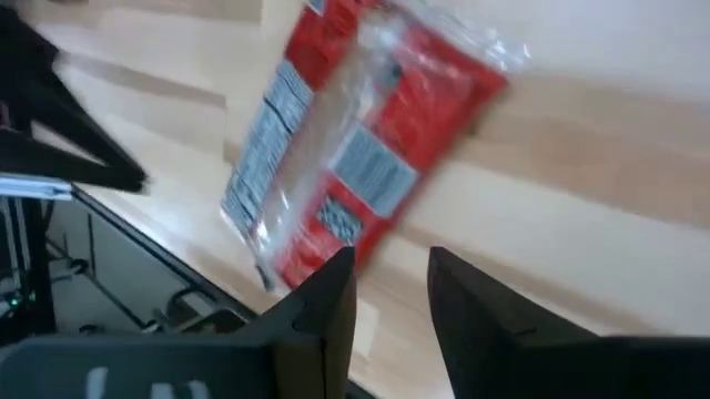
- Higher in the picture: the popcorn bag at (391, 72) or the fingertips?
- the popcorn bag at (391, 72)
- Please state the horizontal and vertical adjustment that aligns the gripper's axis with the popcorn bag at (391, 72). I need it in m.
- right by 0.006 metres, then up by 0.053 metres
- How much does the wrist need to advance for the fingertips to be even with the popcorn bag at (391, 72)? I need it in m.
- 0.096 metres
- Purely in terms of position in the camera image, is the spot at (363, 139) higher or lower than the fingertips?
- higher
